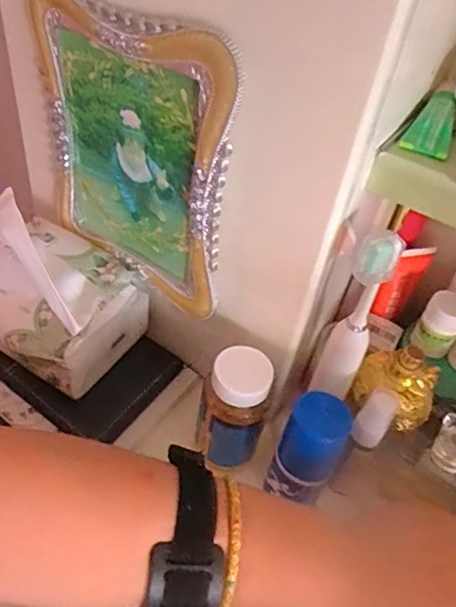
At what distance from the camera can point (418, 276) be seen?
435 millimetres

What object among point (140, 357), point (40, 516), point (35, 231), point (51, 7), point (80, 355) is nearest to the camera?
point (40, 516)

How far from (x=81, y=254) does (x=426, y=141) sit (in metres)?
0.243

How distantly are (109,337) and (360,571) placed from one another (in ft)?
0.695

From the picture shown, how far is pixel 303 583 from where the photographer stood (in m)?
0.276

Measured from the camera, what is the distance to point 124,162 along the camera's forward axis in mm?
344

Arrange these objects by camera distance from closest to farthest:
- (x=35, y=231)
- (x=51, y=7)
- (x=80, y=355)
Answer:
1. (x=51, y=7)
2. (x=80, y=355)
3. (x=35, y=231)

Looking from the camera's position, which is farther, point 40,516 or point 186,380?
point 186,380

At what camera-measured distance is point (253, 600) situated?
27.4 centimetres

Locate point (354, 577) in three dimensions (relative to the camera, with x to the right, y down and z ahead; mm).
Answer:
(62, 137, 284)

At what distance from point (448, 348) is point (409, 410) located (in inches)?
2.90

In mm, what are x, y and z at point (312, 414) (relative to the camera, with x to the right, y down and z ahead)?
(52, 69, 345)

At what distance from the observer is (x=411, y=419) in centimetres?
37.6

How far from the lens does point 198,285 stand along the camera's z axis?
0.369 metres

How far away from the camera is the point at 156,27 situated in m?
0.260

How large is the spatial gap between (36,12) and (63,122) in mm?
69

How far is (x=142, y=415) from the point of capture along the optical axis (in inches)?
16.74

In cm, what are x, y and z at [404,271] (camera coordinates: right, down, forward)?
(13.5, -2.5, 42.5)

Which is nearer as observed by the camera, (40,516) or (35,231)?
(40,516)

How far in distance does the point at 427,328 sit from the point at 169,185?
22.0 centimetres

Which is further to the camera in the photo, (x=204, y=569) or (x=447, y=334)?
(x=447, y=334)

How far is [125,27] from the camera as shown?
10.68 inches

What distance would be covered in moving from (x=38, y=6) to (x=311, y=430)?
1.014 feet
